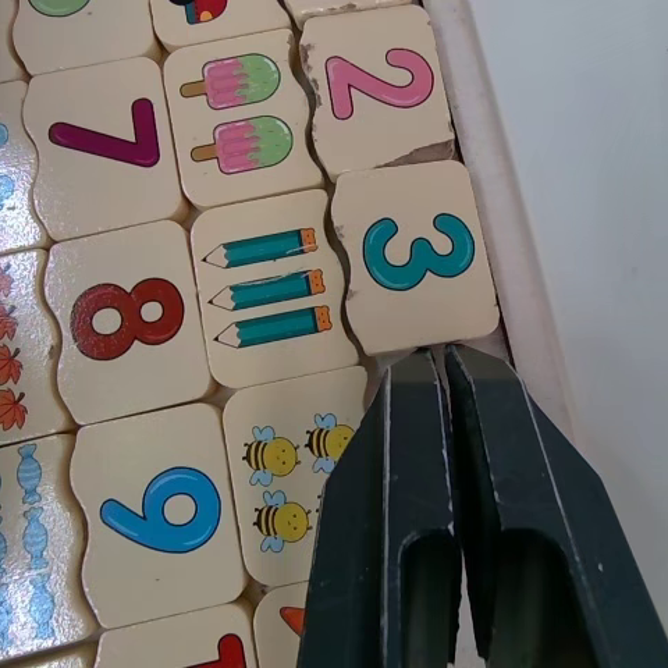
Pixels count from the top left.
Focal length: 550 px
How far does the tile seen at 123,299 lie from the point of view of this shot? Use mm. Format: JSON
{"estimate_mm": 102}
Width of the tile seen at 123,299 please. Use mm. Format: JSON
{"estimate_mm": 25}
